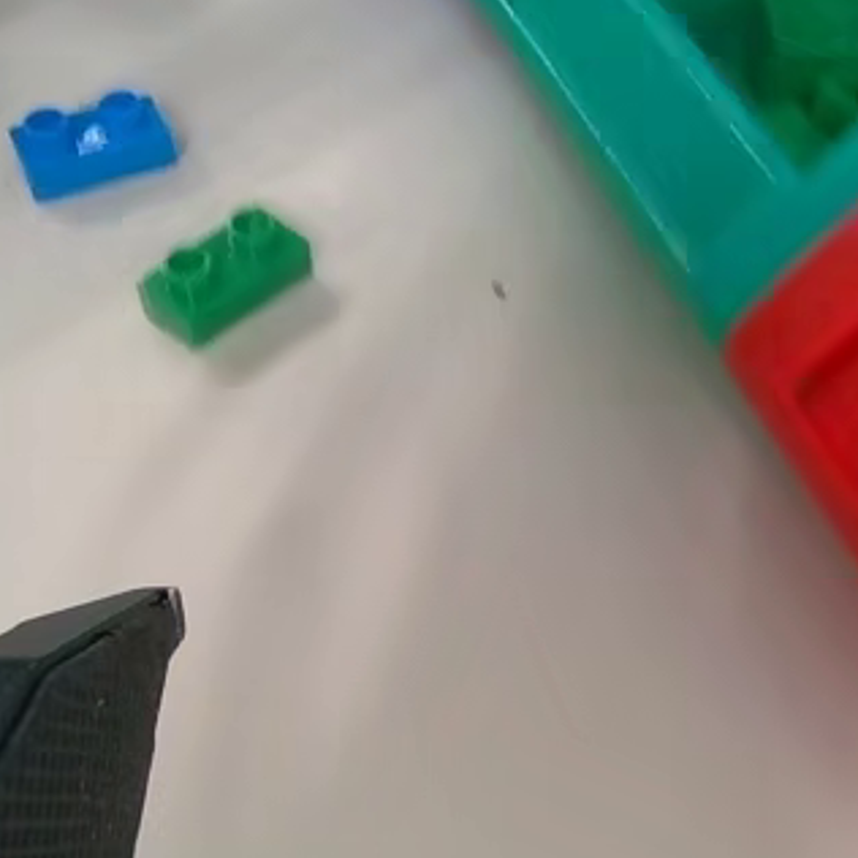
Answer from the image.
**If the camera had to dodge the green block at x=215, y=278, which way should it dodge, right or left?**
right

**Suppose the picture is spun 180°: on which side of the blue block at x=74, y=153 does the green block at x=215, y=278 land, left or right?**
left

